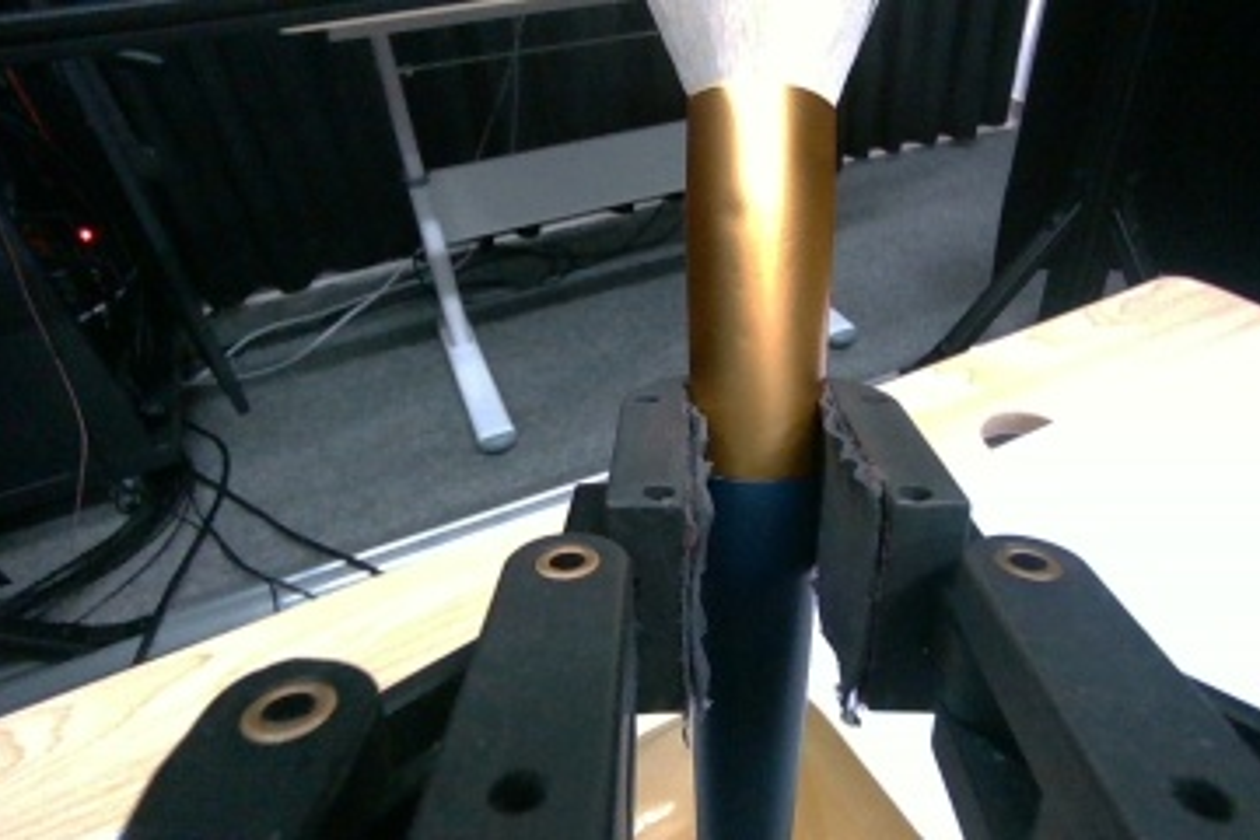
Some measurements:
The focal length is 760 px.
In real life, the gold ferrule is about 0.04 metres long.
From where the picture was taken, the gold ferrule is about 0.08 metres away.
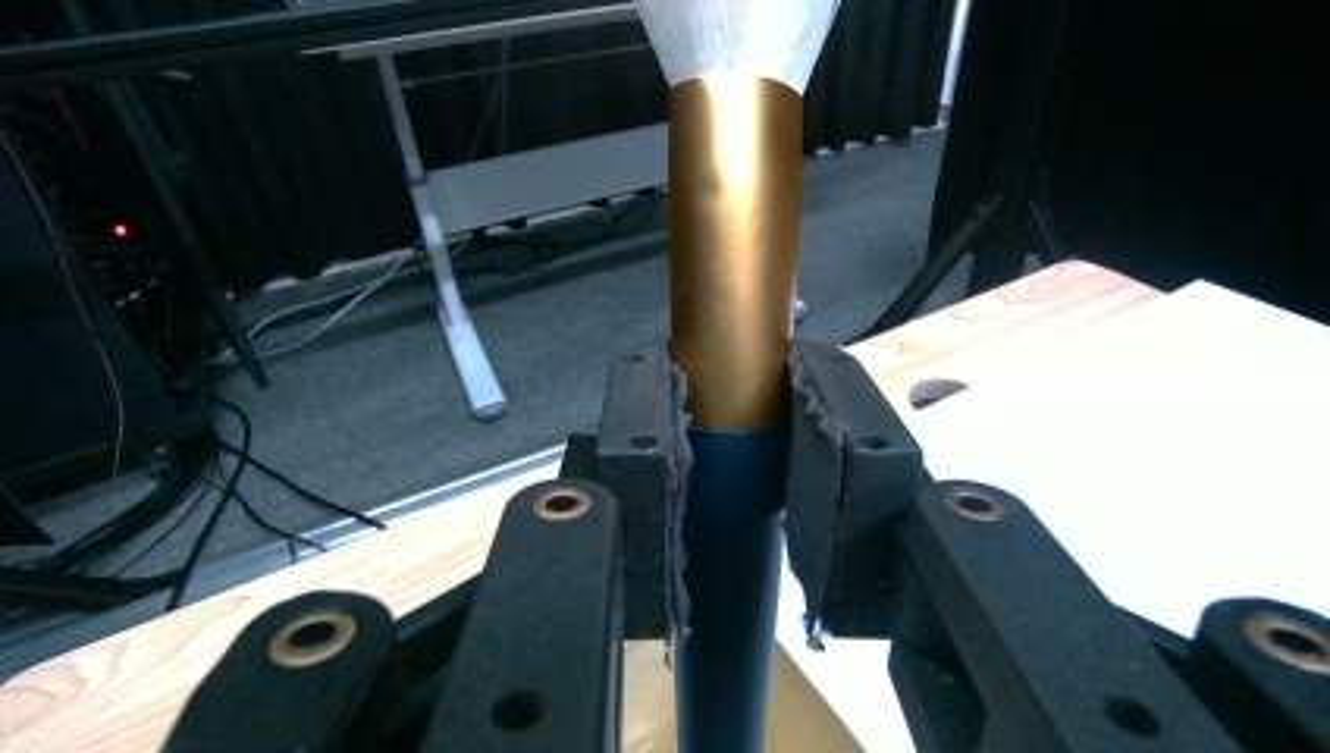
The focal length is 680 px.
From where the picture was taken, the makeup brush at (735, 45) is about 0.09 metres away.
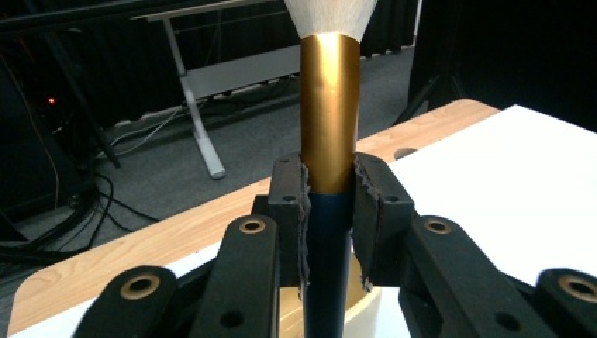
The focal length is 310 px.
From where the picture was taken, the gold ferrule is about 0.09 metres away.
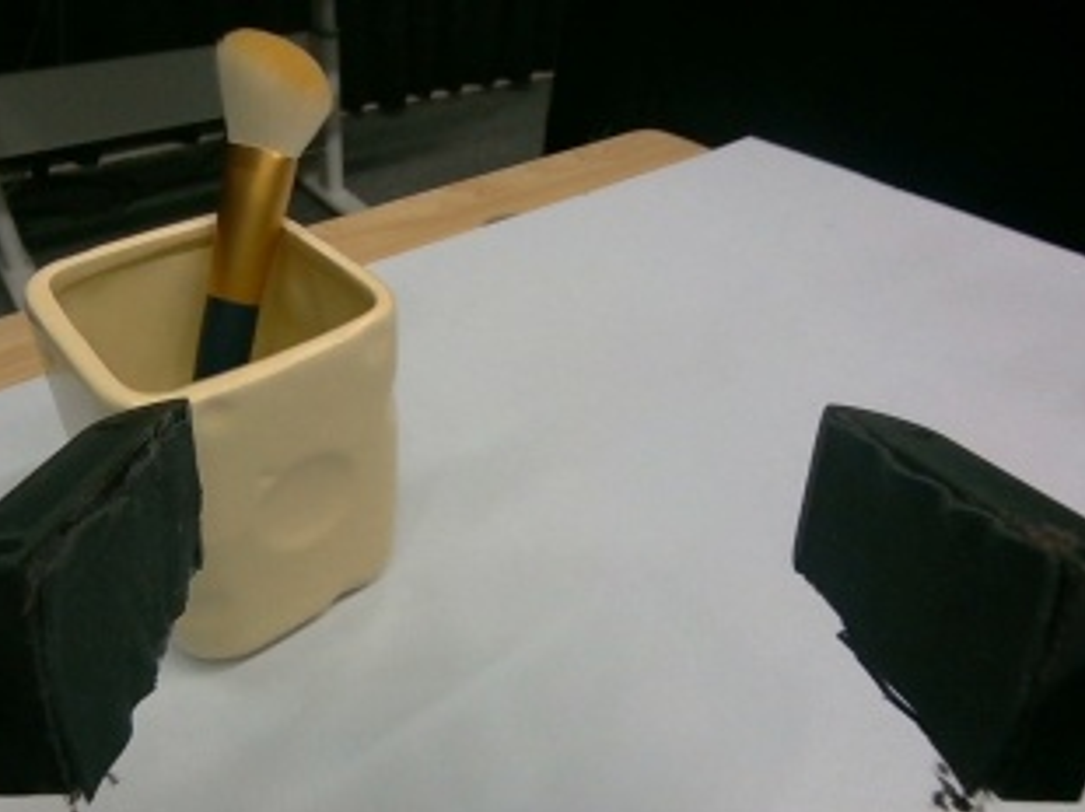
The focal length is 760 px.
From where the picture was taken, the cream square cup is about 0.19 metres away.
